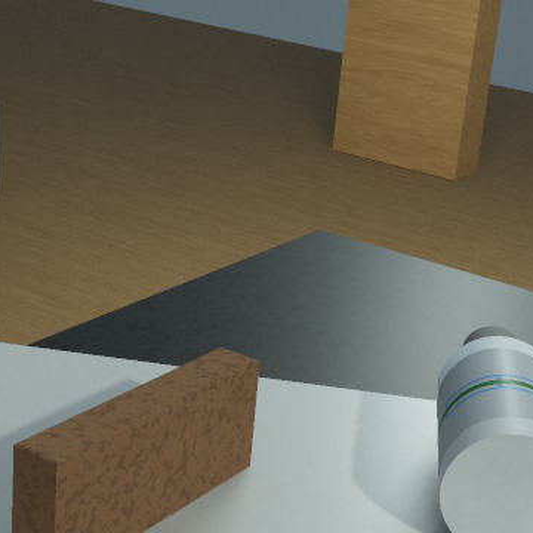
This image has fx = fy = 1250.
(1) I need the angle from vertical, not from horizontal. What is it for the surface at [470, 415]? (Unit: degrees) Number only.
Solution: 50
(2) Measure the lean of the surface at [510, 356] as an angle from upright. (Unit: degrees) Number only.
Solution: 88
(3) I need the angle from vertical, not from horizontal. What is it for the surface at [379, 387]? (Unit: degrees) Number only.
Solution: 88
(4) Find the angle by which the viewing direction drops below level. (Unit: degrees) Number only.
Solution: 20
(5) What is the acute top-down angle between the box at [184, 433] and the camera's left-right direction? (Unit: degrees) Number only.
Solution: 55
